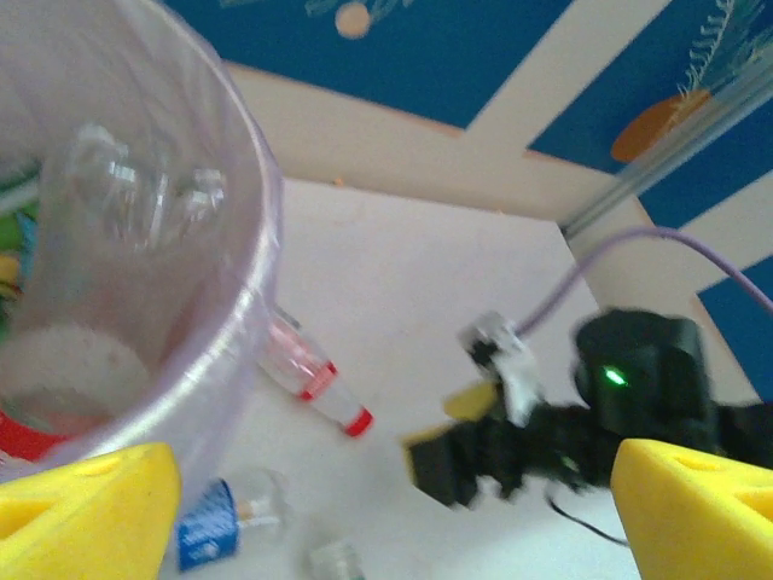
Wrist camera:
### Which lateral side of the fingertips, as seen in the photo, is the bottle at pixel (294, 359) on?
left

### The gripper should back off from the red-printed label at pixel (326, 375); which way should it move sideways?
right

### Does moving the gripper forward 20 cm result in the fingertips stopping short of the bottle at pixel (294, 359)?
yes

